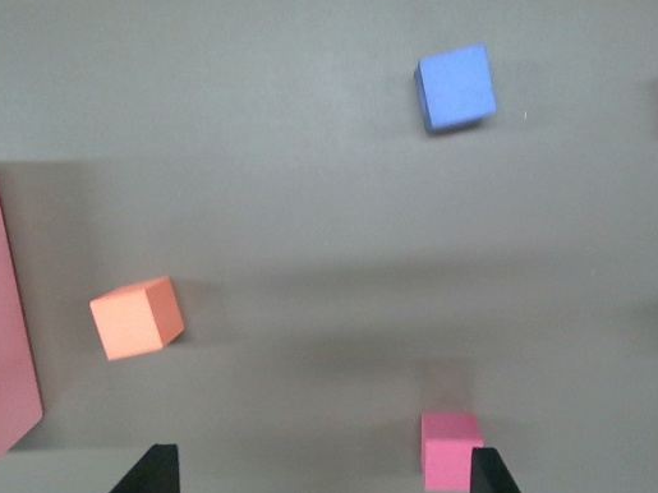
<question>Vertically, in the gripper's view, how far is the blue block at (x=454, y=86) from the jaws' center line?
(a) up 20 cm
(b) down 20 cm</question>
<answer>a</answer>
<question>Estimate how far the blue block at (x=454, y=86) sits to the left or right of the gripper tips.
(a) right 9 cm
(b) left 9 cm</question>
<answer>a</answer>
<question>How far past the fingertips, in the pointing direction, is the blue block at (x=454, y=86)?
(a) 62 cm
(b) 29 cm</question>
<answer>b</answer>
